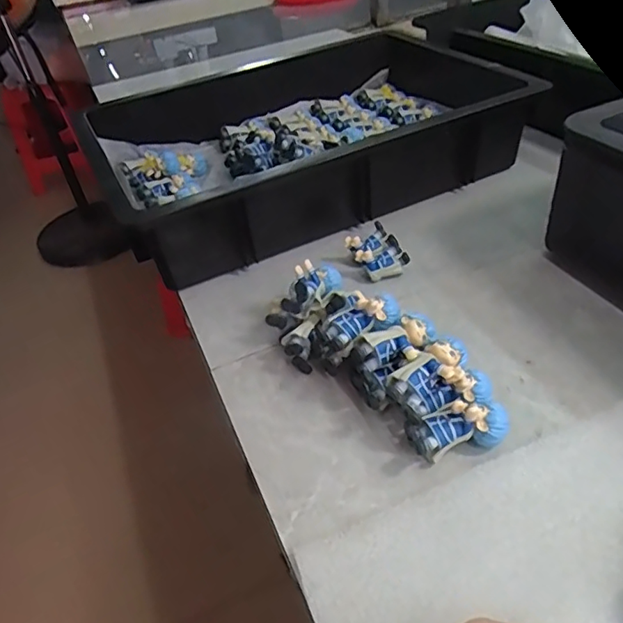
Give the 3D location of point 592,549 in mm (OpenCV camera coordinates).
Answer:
(150, 127, 294)

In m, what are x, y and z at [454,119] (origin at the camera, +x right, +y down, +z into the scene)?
(0.139, -0.187, 0.538)

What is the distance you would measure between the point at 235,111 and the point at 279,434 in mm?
564

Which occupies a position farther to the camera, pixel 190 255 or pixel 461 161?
pixel 461 161

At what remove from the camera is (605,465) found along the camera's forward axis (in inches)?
13.03

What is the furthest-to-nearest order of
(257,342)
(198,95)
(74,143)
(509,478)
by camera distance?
(74,143) > (198,95) > (257,342) > (509,478)

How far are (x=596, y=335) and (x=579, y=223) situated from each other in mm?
102

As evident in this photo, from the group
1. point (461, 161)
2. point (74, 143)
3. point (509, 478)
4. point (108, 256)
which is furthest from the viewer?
point (74, 143)

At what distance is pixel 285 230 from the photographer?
20.85 inches

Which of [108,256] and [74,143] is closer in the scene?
[108,256]

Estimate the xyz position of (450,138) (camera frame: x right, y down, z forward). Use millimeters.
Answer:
(139, -173, 552)

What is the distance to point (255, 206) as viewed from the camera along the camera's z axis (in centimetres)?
49.1

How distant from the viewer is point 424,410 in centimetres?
35.7

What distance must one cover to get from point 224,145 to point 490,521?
1.923 ft

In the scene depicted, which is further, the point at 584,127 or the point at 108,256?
the point at 108,256

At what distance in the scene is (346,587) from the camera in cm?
29.2

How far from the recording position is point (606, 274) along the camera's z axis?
45.0cm

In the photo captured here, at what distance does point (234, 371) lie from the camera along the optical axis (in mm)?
434

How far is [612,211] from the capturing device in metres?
0.425

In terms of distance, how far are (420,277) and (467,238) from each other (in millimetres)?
78

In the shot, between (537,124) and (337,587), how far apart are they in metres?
0.564

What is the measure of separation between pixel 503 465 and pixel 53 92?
8.703ft

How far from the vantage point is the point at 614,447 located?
13.37 inches
